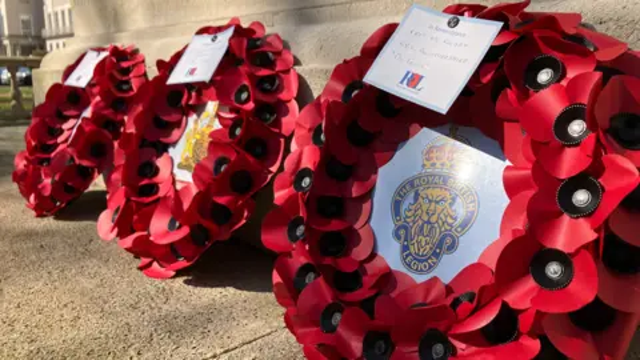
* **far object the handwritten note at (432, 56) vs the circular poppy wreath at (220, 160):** circular poppy wreath
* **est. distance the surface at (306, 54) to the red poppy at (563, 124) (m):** 0.584
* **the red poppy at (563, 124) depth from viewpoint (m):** 0.893
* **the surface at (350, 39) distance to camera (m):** 1.330
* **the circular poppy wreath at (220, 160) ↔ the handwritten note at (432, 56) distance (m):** 0.403
